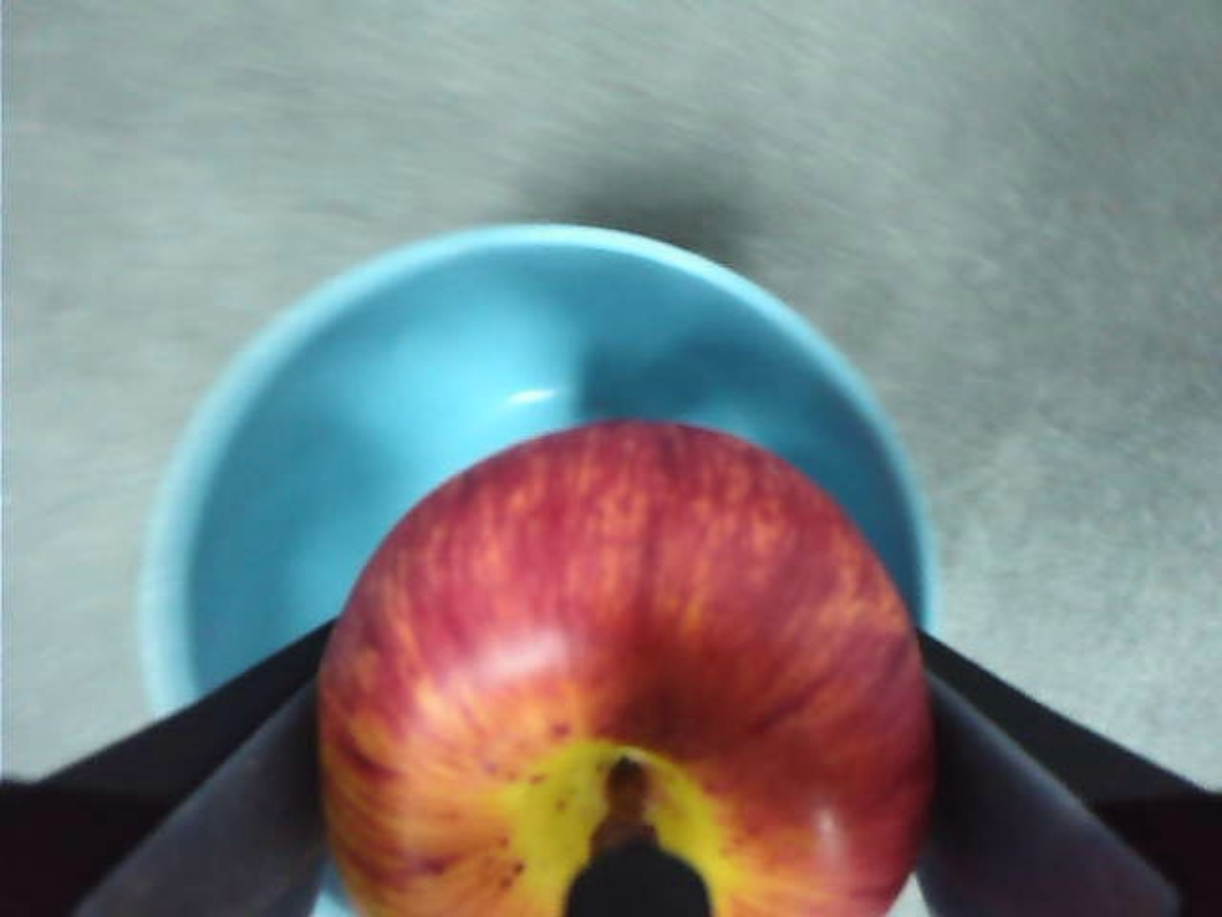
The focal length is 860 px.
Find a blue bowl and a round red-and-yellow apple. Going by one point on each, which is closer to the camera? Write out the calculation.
Blue bowl: at (461, 344), depth ≈ 15.8 cm
Round red-and-yellow apple: at (642, 593), depth ≈ 8.0 cm
Compare the depths: 8.0 < 15.8
Closer to the camera: round red-and-yellow apple
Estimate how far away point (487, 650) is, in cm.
7.9
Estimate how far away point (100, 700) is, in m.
0.200
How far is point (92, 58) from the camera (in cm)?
18.4
